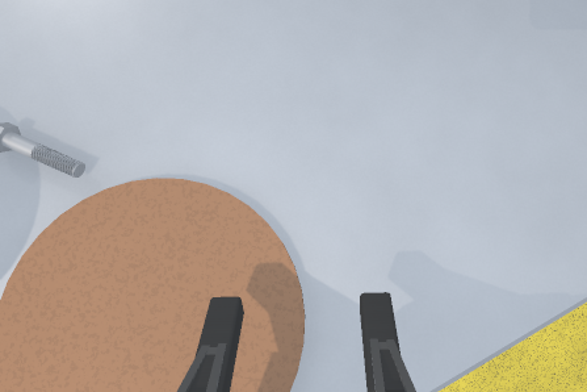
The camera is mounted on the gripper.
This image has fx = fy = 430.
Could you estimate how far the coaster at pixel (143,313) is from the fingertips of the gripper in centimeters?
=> 5.5
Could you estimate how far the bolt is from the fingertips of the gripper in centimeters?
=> 10.8
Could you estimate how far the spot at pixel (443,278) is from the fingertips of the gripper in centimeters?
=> 5.4
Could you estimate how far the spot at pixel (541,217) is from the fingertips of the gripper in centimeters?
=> 9.6
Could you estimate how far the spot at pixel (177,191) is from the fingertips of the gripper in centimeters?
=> 6.1
